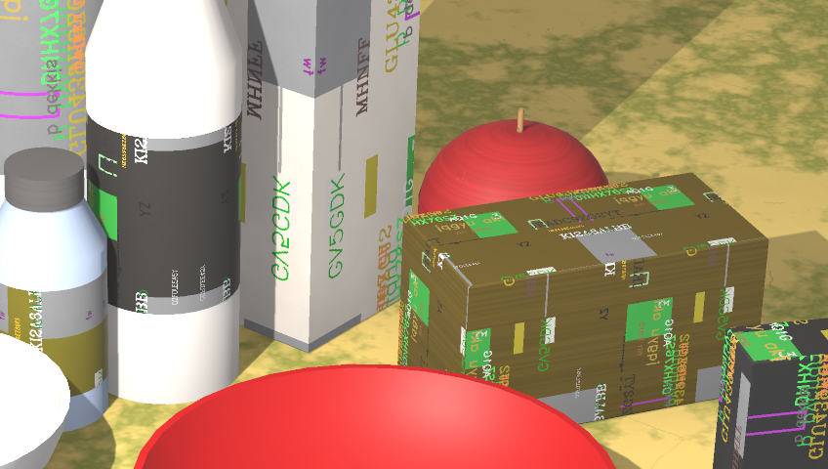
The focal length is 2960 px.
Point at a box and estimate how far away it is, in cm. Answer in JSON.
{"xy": [584, 294], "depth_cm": 113.5}
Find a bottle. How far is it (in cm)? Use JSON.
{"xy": [56, 274], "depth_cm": 111.1}
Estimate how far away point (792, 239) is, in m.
1.32
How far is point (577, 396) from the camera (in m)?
1.16
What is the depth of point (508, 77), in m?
1.47
